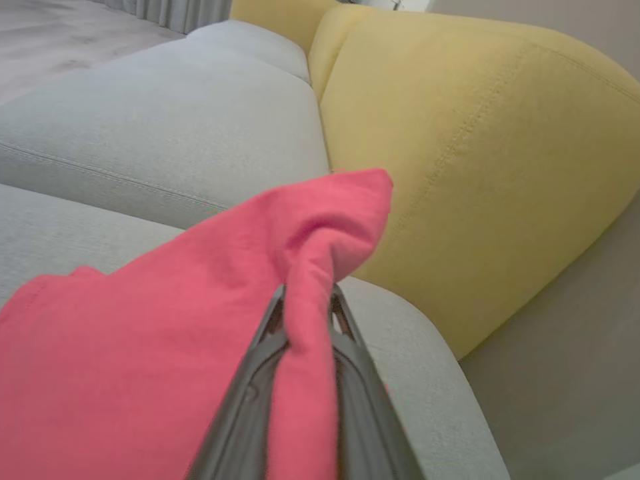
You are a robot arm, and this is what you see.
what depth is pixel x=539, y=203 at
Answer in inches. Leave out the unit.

16.6

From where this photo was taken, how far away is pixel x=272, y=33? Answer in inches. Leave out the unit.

81.8

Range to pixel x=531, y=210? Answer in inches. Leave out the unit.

16.8

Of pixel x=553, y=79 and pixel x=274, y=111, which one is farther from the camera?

pixel x=274, y=111

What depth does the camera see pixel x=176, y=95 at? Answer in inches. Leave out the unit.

24.9

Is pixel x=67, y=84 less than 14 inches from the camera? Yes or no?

No.

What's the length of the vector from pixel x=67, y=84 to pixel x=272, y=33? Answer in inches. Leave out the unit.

72.3

